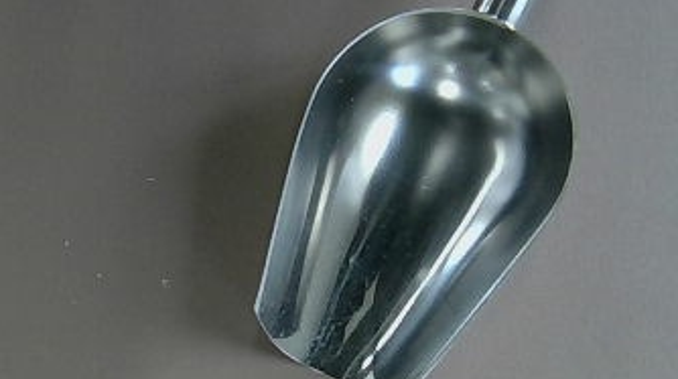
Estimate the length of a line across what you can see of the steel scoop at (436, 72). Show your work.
Real span ≈ 8.3 cm
Edge pixels: (352, 42), (571, 122)
Apparent span = sqrt((571 - 352)^2 + (122 - 42)^2) = 233 px
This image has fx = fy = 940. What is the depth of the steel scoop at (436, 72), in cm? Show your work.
Depth = focal length * real span / apparent span = 940 * 8.3 / 233 = 33.5 cm
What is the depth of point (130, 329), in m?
0.39
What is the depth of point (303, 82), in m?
0.38
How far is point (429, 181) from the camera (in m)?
0.36
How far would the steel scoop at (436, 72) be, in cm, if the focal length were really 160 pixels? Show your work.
Depth = focal length * real span / apparent span = 160 * 8.3 / 233 = 5.7 cm
